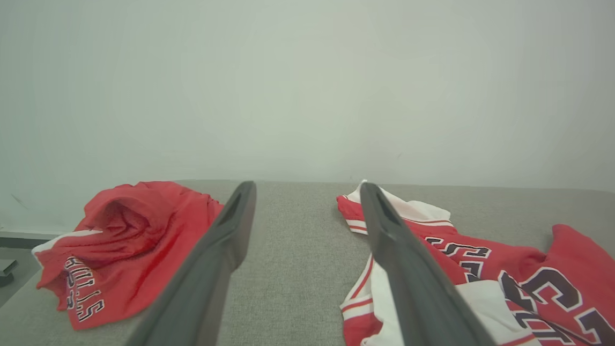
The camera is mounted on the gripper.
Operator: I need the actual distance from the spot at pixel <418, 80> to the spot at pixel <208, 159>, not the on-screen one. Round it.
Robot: 54 centimeters.
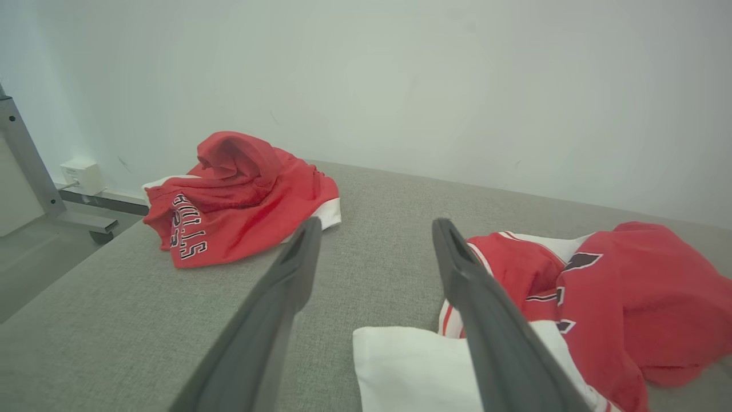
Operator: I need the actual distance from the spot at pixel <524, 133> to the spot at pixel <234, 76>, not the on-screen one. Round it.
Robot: 66 centimeters.
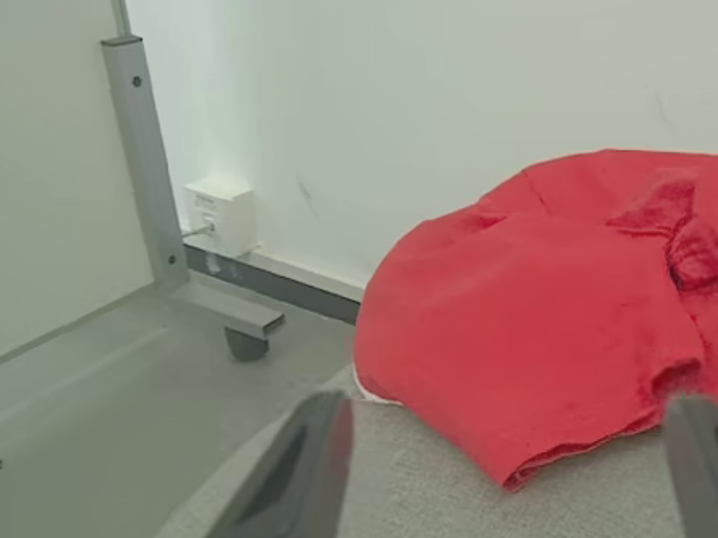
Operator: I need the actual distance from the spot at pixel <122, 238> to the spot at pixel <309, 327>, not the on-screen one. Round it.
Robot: 29 centimeters.
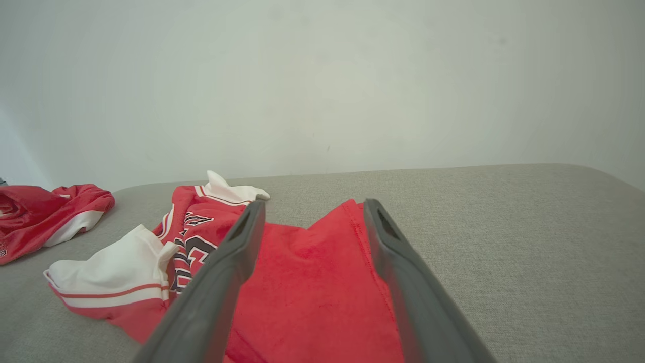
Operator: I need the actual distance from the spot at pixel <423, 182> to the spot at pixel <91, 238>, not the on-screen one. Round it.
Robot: 54 centimeters.
